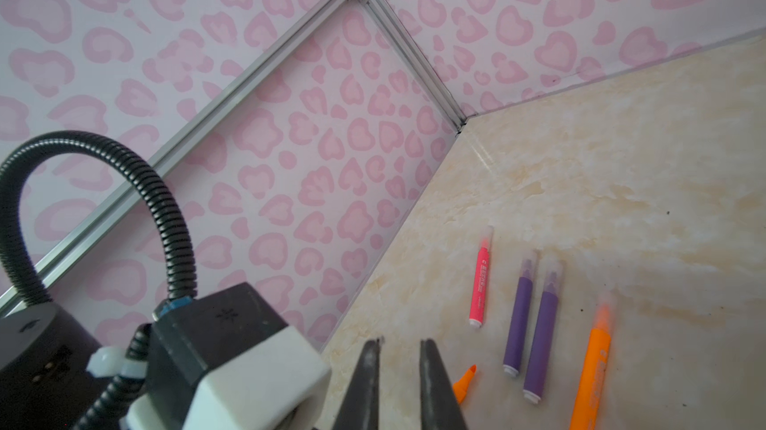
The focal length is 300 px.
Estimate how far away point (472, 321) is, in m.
0.356
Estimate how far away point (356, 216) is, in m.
0.680
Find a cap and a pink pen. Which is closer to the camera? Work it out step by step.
Cap: pixel (556, 268), depth ≈ 33.0 cm
Pink pen: pixel (480, 285), depth ≈ 38.1 cm
Depths: 33.0 < 38.1
Closer to the camera: cap
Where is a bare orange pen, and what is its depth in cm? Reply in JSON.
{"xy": [462, 384], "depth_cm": 31.7}
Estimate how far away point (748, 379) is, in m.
0.197
